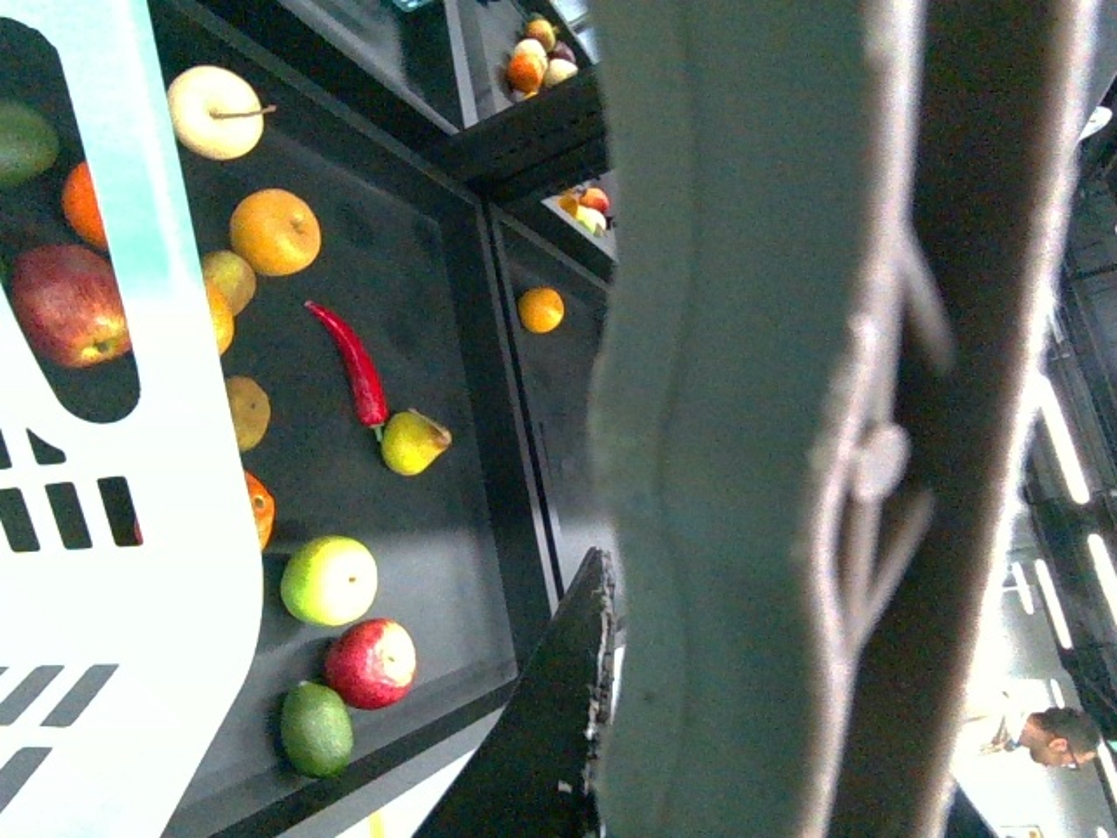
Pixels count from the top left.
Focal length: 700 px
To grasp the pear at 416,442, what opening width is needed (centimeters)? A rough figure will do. 7cm
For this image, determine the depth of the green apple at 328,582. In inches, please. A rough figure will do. 24in
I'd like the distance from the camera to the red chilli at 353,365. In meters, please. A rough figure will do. 0.75m
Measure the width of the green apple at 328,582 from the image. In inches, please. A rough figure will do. 3in
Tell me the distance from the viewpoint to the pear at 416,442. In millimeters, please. 763mm
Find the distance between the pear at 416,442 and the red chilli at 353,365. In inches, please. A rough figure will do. 4in
